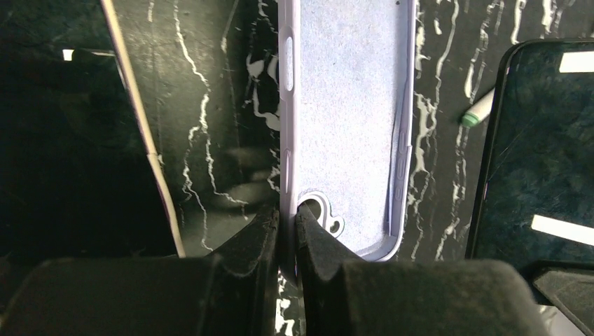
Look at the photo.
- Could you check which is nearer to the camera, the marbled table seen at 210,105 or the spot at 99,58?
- the spot at 99,58
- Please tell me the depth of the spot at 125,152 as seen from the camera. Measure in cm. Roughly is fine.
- roughly 14 cm
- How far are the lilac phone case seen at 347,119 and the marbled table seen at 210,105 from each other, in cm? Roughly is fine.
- roughly 7 cm
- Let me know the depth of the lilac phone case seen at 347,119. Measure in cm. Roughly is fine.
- roughly 15 cm
